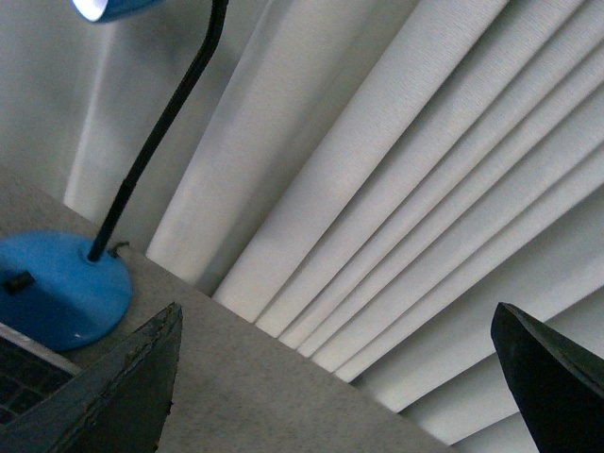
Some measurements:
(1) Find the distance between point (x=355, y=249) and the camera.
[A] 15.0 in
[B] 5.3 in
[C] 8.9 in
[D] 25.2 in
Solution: [A]
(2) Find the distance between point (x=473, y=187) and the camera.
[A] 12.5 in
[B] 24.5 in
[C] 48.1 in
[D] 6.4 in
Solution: [A]
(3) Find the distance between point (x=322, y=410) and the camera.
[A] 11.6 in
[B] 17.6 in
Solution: [B]
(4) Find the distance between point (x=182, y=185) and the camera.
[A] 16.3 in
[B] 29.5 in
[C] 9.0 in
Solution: [A]
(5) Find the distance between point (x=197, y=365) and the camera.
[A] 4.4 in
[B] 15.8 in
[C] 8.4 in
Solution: [B]
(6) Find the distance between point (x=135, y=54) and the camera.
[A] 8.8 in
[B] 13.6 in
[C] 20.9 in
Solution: [B]
